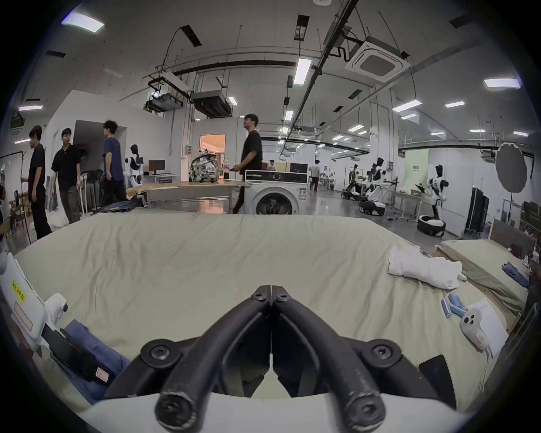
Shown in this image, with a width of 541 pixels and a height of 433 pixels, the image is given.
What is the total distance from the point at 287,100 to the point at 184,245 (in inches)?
350.80

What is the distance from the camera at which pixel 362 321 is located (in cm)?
24.4

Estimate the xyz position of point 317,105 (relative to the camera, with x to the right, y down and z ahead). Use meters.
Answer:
(2.520, -6.023, 7.078)

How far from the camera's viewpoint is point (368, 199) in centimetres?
377.6

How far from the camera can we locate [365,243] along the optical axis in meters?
0.607

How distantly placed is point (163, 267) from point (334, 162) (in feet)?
26.251

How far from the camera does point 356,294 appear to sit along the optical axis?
0.325 m

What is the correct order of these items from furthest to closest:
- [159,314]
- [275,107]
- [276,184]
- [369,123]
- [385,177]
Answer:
[275,107] > [369,123] > [385,177] > [276,184] > [159,314]

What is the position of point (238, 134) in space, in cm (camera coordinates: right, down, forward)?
(-129.6, -329.0, 582.8)

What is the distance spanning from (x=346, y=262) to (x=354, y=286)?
4.87 inches

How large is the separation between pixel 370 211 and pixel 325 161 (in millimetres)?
4402

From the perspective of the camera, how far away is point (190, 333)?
0.218 m

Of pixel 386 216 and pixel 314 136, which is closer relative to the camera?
pixel 386 216

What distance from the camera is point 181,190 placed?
3.420ft

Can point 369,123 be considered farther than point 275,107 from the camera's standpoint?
No

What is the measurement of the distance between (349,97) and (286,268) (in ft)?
30.308

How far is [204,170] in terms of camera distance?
4.116ft

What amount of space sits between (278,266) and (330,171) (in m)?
7.785

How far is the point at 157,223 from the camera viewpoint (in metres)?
0.694

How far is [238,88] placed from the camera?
19.662ft

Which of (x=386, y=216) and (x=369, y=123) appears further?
(x=369, y=123)

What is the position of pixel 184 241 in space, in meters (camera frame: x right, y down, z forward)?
(-0.330, 0.096, 0.556)

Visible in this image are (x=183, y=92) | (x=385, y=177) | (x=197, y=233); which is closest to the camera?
(x=197, y=233)
